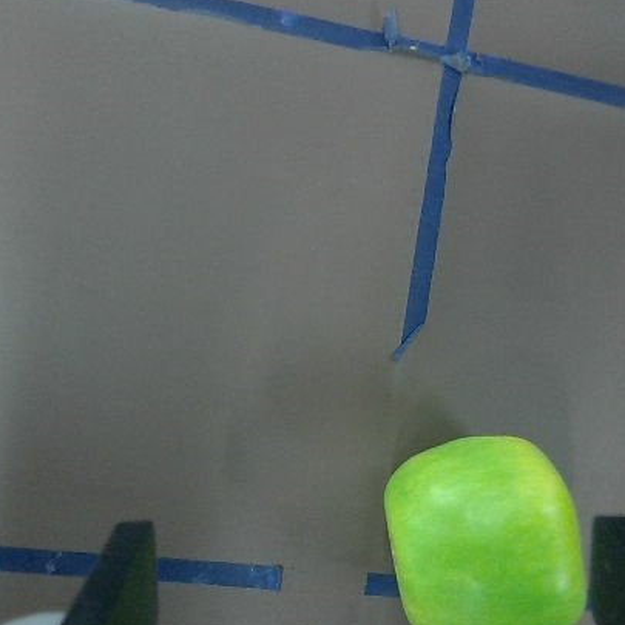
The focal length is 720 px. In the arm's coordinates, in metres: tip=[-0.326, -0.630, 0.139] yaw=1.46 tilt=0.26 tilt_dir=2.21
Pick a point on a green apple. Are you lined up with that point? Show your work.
Green apple: at (479, 506)
Going straight down, the gripper lands at: (277, 435)
Offset right in the picture ≈ 0.067 m
Offset up in the picture ≈ -0.021 m
Picture right, in the arm's axes = (cos(yaw), sin(yaw)) = (cos(1.46), sin(1.46)) = (0.111, 0.994)
Picture up, in the arm's axes = (-sin(yaw), cos(yaw)) = (-0.994, 0.111)
Move = offset right × picture right + offset up × picture up = 0.067 × (0.111, 0.994) + (-0.021) × (-0.994, 0.111) = (0.028, 0.064) m
Goal = tip + move = (-0.326, -0.630) + (0.028, 0.064) = (-0.298, -0.566) m
Distance to move = √(0.028² + 0.064²) = 0.070 m
Lined up (within 0.02 m)? 0.070 ≥ 0.02, so no
